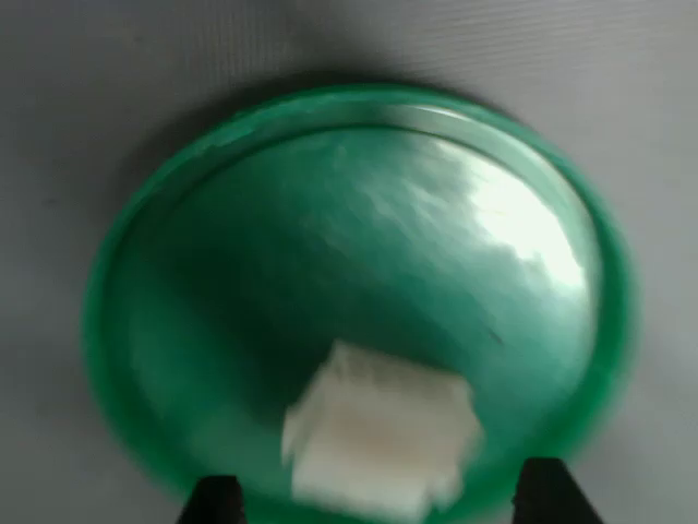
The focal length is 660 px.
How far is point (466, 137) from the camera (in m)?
0.107
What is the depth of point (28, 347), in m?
0.126
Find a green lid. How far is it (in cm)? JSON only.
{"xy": [390, 218], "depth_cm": 11.4}
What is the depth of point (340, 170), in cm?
11.0
